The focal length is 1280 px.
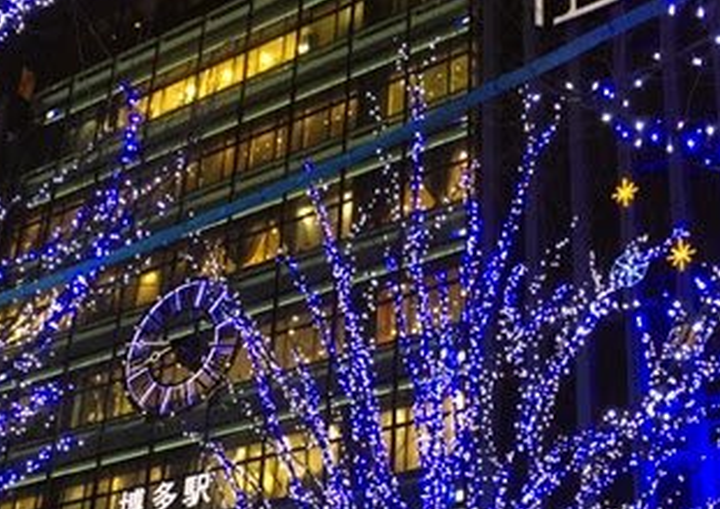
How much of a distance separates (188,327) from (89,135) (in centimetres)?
1015

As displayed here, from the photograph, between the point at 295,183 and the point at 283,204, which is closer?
the point at 295,183

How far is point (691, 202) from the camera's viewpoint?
24.6m

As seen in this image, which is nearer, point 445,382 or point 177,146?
point 445,382

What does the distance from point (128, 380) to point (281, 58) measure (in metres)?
10.2

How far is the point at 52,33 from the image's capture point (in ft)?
141

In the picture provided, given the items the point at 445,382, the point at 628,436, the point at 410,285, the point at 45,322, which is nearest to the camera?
the point at 445,382

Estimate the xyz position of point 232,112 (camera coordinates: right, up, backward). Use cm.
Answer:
(-357, 395, -3596)

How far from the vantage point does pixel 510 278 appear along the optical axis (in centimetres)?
2510

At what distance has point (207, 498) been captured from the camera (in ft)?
94.8

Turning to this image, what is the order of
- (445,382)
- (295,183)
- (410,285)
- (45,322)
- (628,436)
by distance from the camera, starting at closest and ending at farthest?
(295,183)
(445,382)
(628,436)
(410,285)
(45,322)

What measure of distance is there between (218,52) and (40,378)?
1095 centimetres

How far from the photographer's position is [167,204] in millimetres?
35694

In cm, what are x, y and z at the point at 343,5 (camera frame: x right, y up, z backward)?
(-48, 670, -3538)

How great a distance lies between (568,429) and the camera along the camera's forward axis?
2366cm

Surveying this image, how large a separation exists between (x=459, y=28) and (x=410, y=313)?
7.43 m

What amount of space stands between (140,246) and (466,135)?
24.2 meters

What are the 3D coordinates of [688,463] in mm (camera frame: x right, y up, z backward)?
(5620, -3602, -22089)

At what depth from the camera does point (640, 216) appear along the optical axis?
2510 cm

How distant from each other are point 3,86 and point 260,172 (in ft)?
42.6

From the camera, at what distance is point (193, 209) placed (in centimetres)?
3489

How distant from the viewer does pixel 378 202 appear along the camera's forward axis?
101 feet

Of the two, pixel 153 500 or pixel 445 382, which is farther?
pixel 153 500
